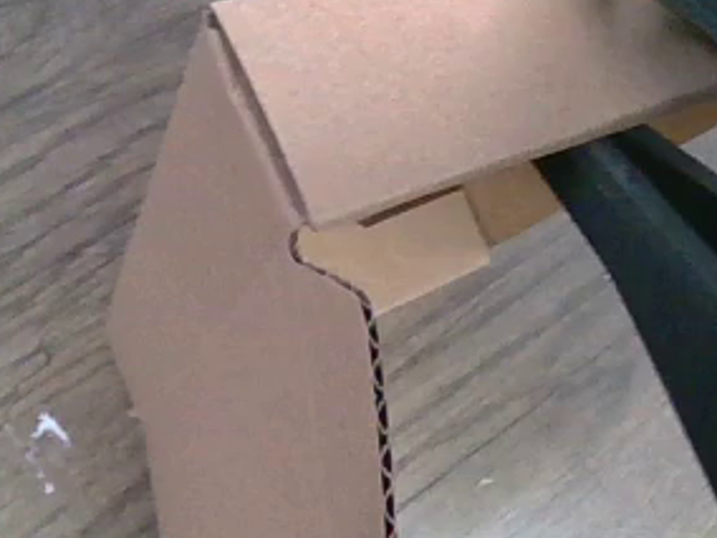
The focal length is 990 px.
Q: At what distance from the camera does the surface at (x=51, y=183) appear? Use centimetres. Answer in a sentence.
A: The surface at (x=51, y=183) lies at roughly 30.5 centimeters from the camera.
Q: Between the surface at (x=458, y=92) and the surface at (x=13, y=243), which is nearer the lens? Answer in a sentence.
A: Comparing the surface at (x=13, y=243) with the surface at (x=458, y=92), the nearer to the camera is the surface at (x=458, y=92).
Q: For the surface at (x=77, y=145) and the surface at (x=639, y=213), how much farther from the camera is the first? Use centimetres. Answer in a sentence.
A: The surface at (x=77, y=145) sits deeper in the scene than the surface at (x=639, y=213), by 17.7 centimeters.
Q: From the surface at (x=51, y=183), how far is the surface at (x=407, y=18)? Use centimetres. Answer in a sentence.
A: The direct distance between the surface at (x=51, y=183) and the surface at (x=407, y=18) works out to 20.4 centimeters.
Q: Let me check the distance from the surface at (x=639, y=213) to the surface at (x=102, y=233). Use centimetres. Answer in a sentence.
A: The surface at (x=639, y=213) and the surface at (x=102, y=233) are 21.2 centimeters apart.
